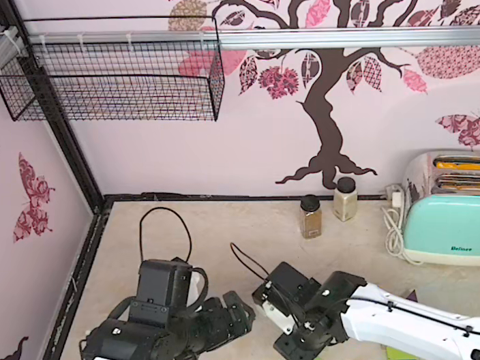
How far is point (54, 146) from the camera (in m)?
1.102
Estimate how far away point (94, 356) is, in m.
0.524
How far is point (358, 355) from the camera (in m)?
0.978
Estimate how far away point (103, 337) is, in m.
0.543
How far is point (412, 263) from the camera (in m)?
1.098
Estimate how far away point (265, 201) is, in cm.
124.3
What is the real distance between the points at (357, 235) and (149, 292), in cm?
65.7
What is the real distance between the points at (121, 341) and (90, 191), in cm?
78.6
